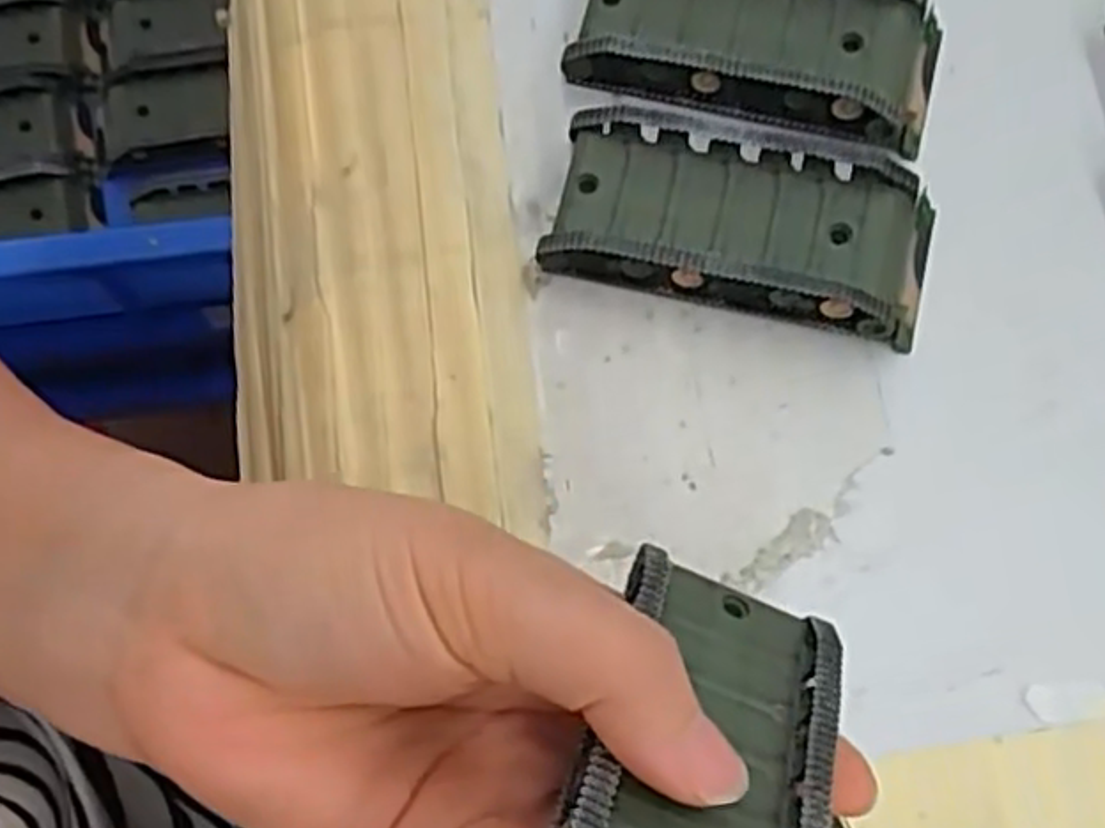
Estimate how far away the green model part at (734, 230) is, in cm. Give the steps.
Edges: (564, 182), (927, 263)
Actual size ≈ 9.7 cm
Apparent size = √((927 - 564)² + (263 - 182)²) = 372 px
Focal length ≈ 1080 px
Distance from the camera = focal length × actual size / apparent size = 1080 × 9.7 / 372 = 28.2 cm
